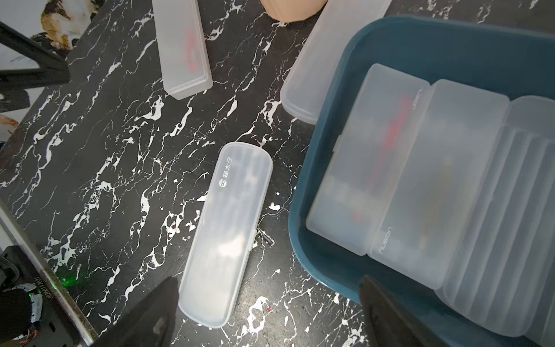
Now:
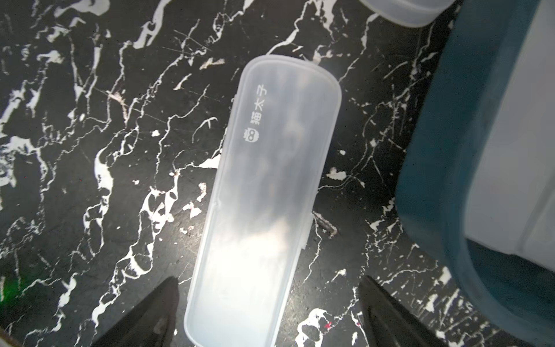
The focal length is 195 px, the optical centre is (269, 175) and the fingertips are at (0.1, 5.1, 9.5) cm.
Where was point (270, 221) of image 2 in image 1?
[234, 234]
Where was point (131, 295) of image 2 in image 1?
[149, 280]
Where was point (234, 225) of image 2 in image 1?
[212, 236]
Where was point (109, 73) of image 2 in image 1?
[156, 148]
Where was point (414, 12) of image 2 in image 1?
[311, 119]
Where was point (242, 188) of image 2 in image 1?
[218, 213]
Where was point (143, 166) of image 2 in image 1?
[166, 199]
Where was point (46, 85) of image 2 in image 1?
[124, 154]
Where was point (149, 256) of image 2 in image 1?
[163, 254]
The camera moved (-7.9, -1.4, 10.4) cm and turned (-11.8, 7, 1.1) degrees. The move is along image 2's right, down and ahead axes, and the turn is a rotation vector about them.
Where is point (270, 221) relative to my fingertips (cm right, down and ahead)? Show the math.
Same point in image 1: (234, 234)
Lens distortion: small
Corrected for the turn = (234, 234) rotated by (11.8, -7, -1.1) degrees = (211, 194)
Shift in x = 211 - 270 = -59 px
Pixels from centre = 211 - 269 = -58 px
Depth = (focal length · move right - pixels from centre · move ahead) / shift = (195 · (-7.9) - (-58) · 10.4) / (-59) = (-1540.5 - (-603.2)) / (-59) = -937.3 / (-59) = 15.9 cm
Right of the camera ≈ 0.1 cm
Down from the camera ≈ 3.5 cm
Offset = (right, down, depth) - fingertips = (0.1, 3.5, 15.9) - (0.1, 5.1, 9.5) = (0.0, -1.6, 6.4) cm
Between the fingers? no
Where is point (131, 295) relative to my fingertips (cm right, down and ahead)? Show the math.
Same point in image 1: (149, 280)
Lens distortion: small
Corrected for the turn = (149, 280) rotated by (11.8, -7, -1.1) degrees = (128, 241)
Shift in y = 241 - 295 = -54 px
Pixels from centre = 241 - 175 = 66 px
Depth = (focal length · move down - pixels from centre · move ahead) / shift = (195 · (-1.4) - 66 · 10.4) / (-54) = (-273 - 686.4) / (-54) = -959.4 / (-54) = 17.8 cm
Right of the camera ≈ -12.6 cm
Down from the camera ≈ 10.3 cm
Offset = (right, down, depth) - fingertips = (-12.6, 10.3, 17.8) - (0.1, 5.1, 9.5) = (-12.7, 5.2, 8.3) cm
Between the fingers? no
